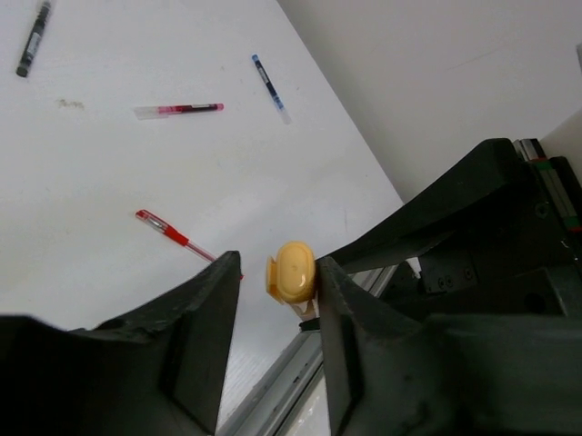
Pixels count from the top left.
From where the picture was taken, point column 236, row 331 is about 0.428 meters away.
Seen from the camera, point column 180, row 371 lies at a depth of 0.074 meters.
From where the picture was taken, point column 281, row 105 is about 0.649 meters away.
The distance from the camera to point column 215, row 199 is 0.479 meters.
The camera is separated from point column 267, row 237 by 0.514 meters.
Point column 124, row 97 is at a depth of 0.443 meters.
